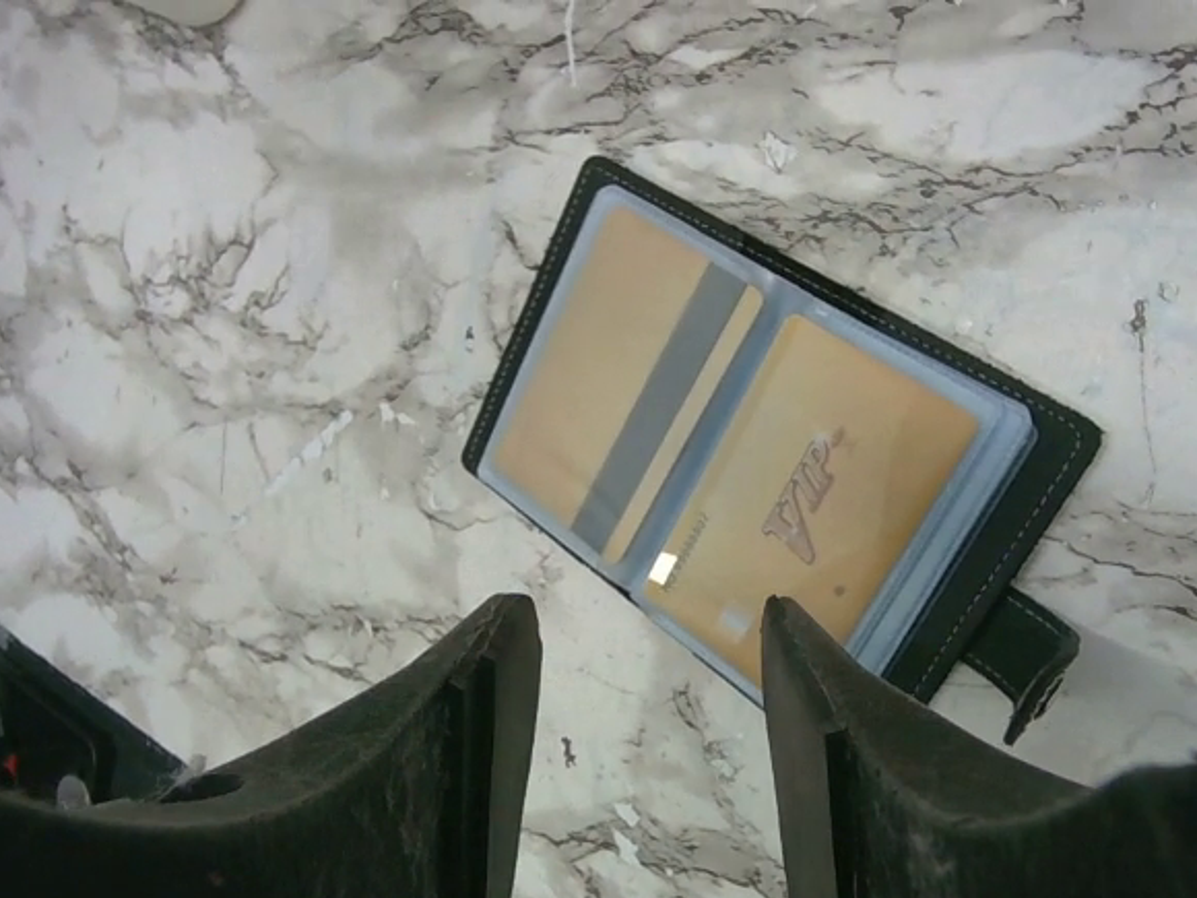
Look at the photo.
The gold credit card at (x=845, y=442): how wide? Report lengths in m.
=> 0.054 m
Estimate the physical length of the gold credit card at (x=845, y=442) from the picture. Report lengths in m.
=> 0.086 m
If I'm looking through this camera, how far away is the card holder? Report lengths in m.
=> 0.228 m
